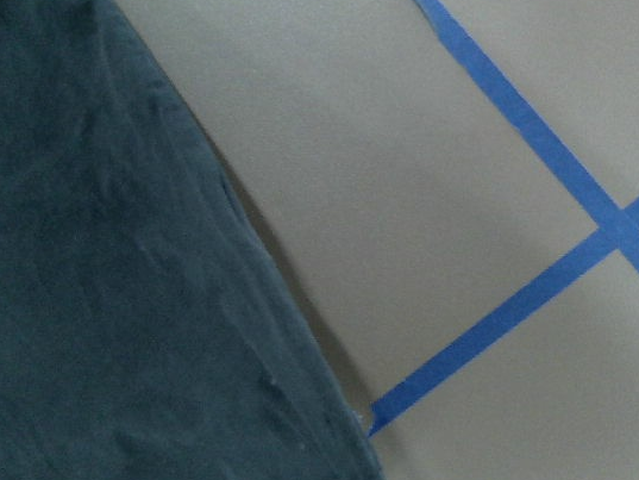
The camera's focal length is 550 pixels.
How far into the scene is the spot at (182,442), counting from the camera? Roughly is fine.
9 inches

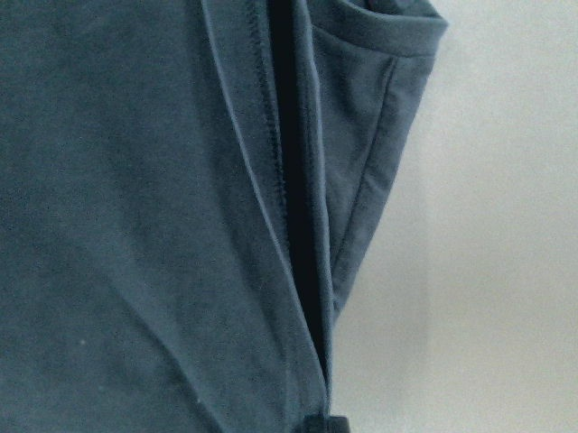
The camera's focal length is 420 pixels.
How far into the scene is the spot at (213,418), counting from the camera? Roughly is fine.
7 inches

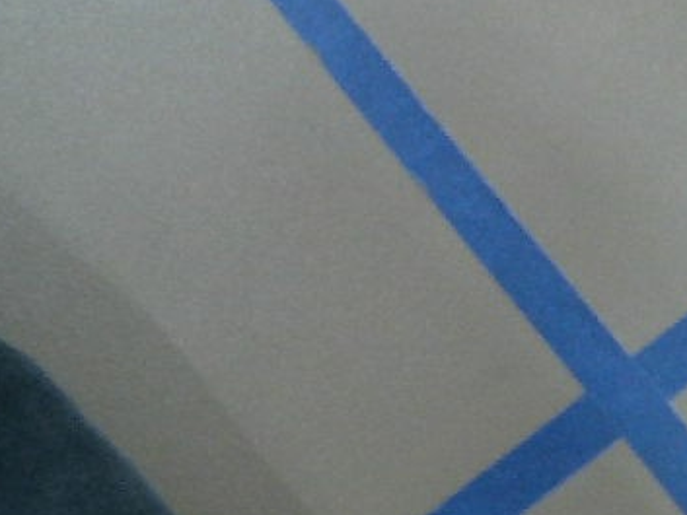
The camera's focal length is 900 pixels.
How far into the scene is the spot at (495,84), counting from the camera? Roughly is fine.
7 inches

